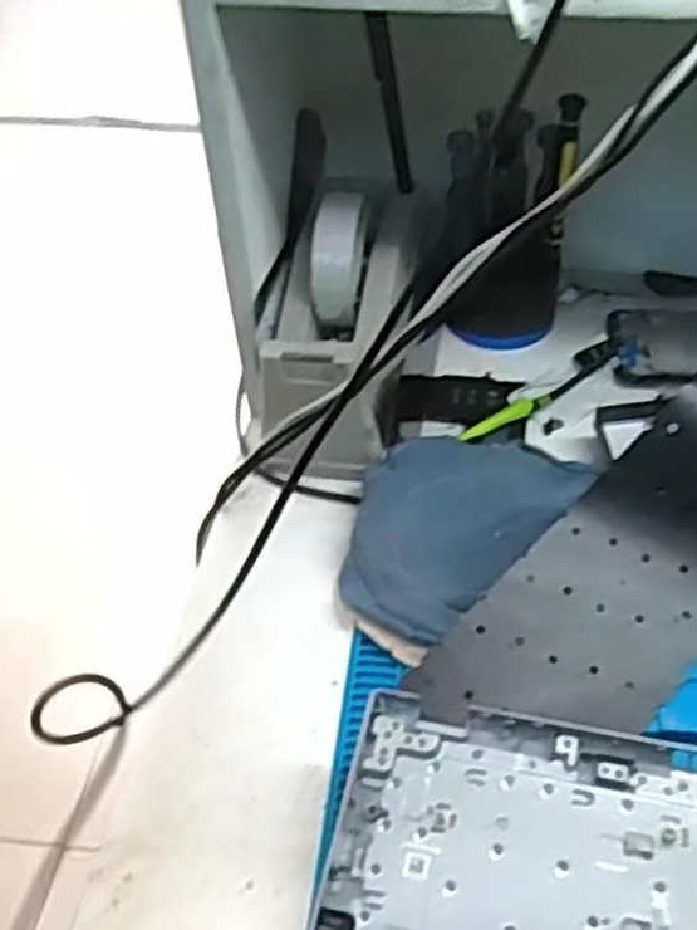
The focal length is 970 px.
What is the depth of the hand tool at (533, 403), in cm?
62.1
